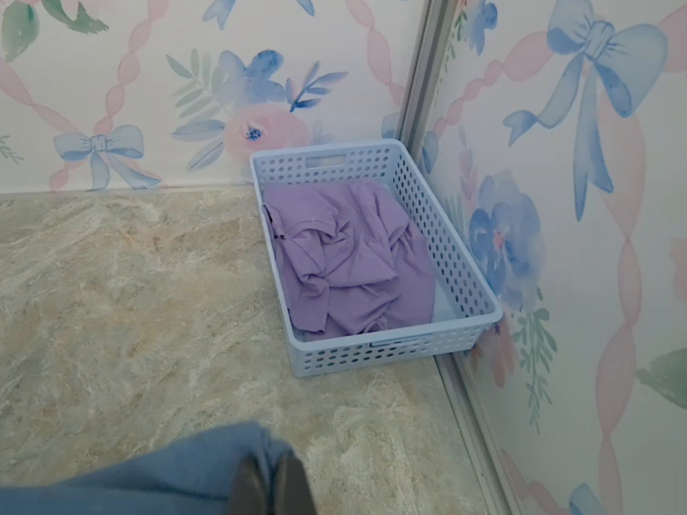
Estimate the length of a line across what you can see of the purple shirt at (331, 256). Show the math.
True size ≈ 22.8 cm
Edge pixels: (277, 264), (427, 243)
Size in the image = √((427 - 277)² + (264 - 243)²) = 151 px
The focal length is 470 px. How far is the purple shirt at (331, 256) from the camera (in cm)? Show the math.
Depth = focal length × true size / size in the image = 470 × 22.8 / 151 = 71.0 cm
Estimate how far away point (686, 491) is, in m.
0.322
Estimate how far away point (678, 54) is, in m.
0.316
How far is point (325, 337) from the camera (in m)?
0.603
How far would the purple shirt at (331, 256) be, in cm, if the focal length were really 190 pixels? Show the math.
Depth = focal length × true size / size in the image = 190 × 22.8 / 151 = 28.7 cm
